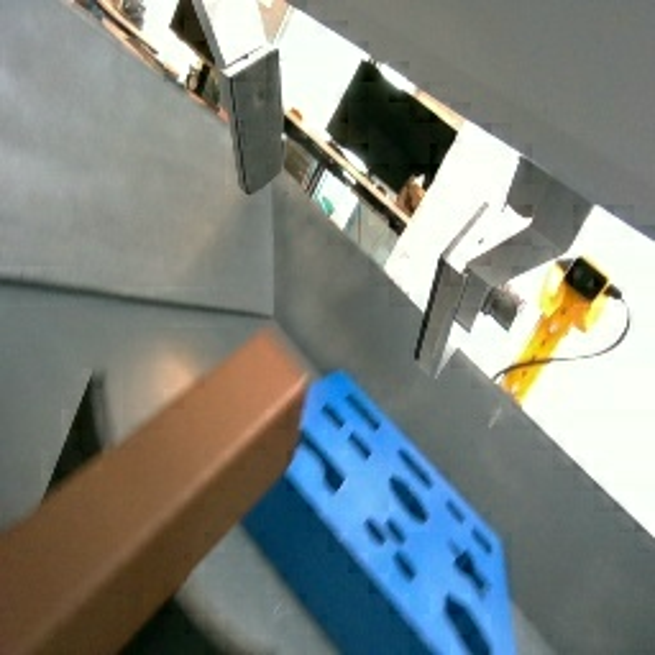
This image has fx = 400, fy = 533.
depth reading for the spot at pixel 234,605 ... 9.4 in
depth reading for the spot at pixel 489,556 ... 15.2 in
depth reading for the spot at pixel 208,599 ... 9.1 in
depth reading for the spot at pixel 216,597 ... 9.3 in
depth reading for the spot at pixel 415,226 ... 24.8 in
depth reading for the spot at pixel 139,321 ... 15.1 in
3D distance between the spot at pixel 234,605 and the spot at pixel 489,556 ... 10.5 in
